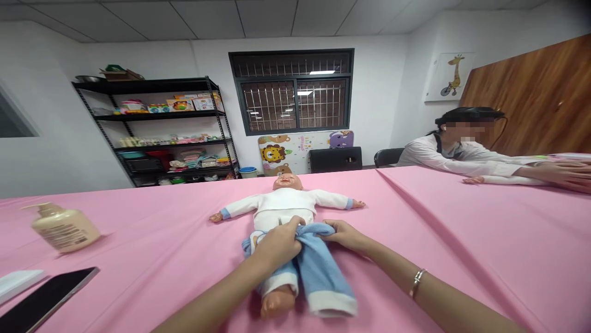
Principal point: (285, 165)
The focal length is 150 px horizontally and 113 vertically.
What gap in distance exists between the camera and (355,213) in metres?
0.462

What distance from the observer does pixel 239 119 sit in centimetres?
215.2

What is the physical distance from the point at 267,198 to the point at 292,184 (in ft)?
0.350

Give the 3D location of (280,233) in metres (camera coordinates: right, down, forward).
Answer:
(-0.009, 0.167, 0.274)

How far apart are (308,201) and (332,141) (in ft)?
7.328

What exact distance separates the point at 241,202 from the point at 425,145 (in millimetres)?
1168

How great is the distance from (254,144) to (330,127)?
1.365 metres

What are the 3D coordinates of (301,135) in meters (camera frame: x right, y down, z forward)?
(0.242, -0.629, 2.288)

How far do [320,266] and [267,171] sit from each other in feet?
7.257

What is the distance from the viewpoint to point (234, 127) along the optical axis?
85.33 inches

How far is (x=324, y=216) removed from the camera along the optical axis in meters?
0.457

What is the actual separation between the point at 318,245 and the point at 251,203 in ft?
0.909

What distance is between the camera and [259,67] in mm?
2081

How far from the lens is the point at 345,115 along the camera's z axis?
2.382 m

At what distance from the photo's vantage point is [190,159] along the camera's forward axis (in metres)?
2.316

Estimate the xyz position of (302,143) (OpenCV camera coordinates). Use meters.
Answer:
(0.273, -0.492, 2.366)

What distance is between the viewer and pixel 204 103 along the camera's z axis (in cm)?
180.2

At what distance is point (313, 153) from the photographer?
7.935 feet
